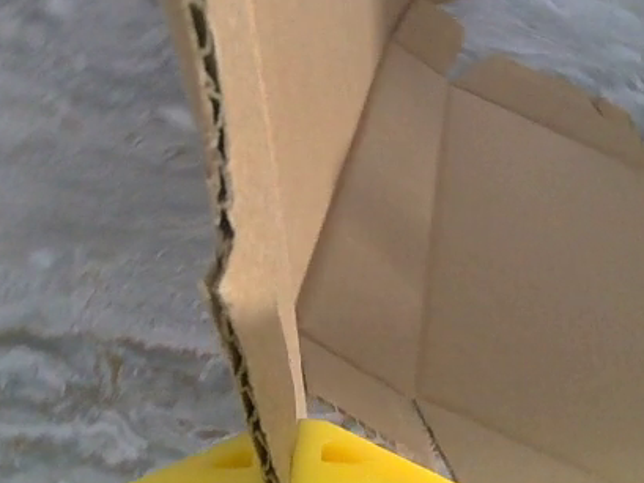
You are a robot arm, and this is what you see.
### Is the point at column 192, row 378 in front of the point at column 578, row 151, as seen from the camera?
Yes

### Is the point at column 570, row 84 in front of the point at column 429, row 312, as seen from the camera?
No

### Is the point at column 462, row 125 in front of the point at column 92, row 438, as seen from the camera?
No

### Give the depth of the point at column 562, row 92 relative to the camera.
44.9 centimeters

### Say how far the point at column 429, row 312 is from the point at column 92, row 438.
17.0 centimeters

